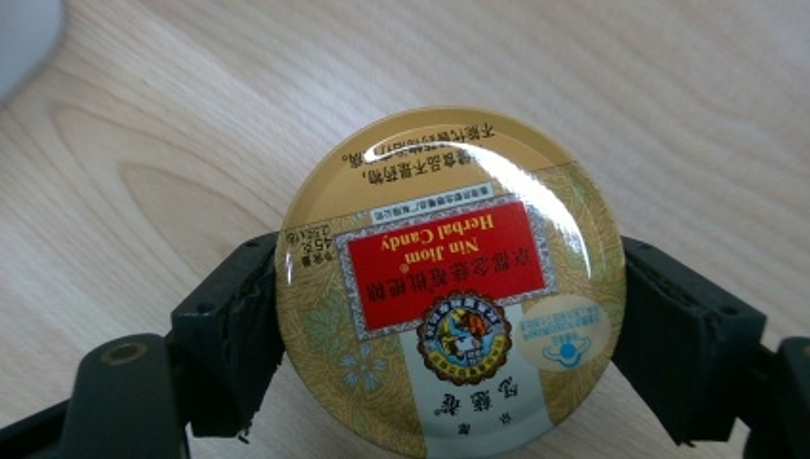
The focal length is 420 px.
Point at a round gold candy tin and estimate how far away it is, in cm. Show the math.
Position in the image: (451, 255)
Edge pixels: (277, 282), (623, 282)
Apparent size = 623 - 277 = 346 px
Real size ~ 6.4 cm
Distance = focal length * real size / apparent size = 420 * 6.4 / 346 = 7.8 cm
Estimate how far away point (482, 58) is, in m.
0.132
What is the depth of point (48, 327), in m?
0.120
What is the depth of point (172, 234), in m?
0.123
